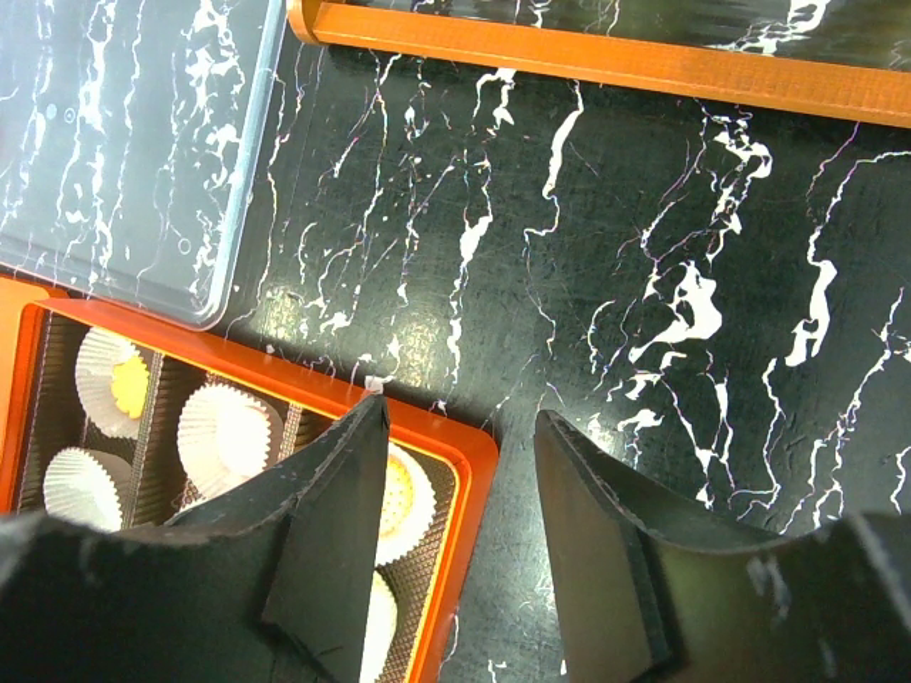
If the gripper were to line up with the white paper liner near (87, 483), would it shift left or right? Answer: Left, no doubt.
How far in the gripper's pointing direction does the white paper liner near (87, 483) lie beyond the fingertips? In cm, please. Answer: 9.2 cm ahead.
